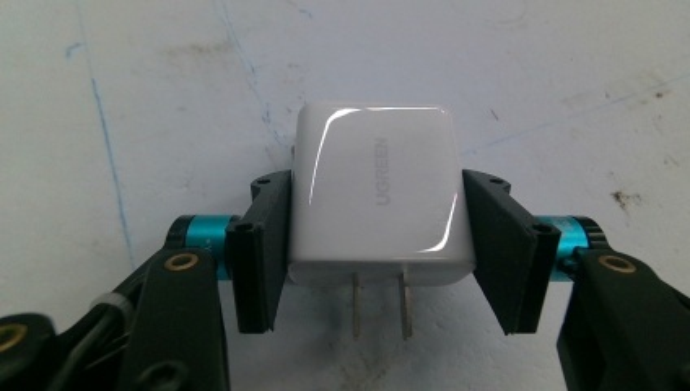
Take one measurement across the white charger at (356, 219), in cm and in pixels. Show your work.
True size ≈ 4.4 cm
Endpoints: (292, 217), (467, 223)
Size in the image = √((467 - 292)² + (223 - 217)²) = 175 px
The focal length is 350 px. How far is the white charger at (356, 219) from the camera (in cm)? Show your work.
Distance from the camera = focal length · true size / size in the image = 350 · 4.4 / 175 = 8.8 cm
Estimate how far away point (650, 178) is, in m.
0.146
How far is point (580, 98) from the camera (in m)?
0.163
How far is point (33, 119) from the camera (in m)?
0.118
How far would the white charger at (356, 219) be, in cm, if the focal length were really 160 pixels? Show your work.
Distance from the camera = focal length · true size / size in the image = 160 · 4.4 / 175 = 4.0 cm
